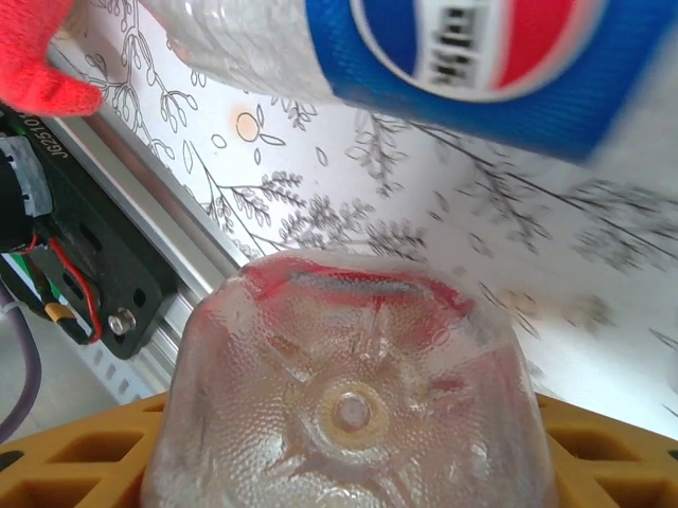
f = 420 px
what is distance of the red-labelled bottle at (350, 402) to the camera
2.3 inches
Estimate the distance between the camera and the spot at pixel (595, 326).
4.1 inches
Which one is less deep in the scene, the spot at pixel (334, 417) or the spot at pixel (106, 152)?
the spot at pixel (334, 417)
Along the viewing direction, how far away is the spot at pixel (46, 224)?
7.5 inches
